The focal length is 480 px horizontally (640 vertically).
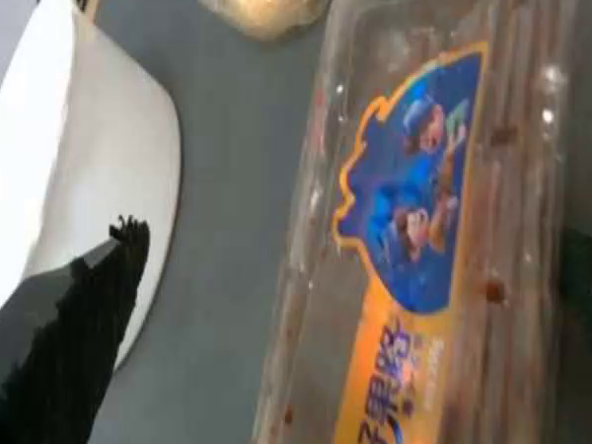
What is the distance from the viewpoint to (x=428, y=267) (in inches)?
5.80

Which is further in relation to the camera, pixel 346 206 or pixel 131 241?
pixel 346 206

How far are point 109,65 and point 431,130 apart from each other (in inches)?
8.94

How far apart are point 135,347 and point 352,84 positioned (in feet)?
0.75

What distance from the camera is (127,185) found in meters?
0.30

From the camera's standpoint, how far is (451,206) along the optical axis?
0.15 metres

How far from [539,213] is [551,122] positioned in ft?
0.07

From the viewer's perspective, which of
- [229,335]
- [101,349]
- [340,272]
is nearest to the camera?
[101,349]

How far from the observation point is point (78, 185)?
269mm

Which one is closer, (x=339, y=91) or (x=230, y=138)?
(x=339, y=91)

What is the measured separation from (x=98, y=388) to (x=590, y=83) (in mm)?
164

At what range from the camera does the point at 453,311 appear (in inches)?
5.46

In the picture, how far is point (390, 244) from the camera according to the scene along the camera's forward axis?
0.522 feet

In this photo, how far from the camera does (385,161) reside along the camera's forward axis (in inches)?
6.64

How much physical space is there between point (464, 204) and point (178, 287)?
219 mm

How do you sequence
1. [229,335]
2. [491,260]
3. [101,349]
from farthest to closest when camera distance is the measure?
[229,335] → [491,260] → [101,349]

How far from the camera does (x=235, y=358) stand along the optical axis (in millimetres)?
261

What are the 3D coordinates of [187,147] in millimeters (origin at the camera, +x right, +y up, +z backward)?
(-77, 40, -346)

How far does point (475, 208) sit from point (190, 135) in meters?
0.25

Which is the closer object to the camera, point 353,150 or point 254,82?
point 353,150

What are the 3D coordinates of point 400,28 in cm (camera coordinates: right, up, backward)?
(4.0, 5.5, -18.3)

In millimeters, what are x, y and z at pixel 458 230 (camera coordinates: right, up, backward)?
(49, -2, -143)

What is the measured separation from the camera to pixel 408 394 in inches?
5.59
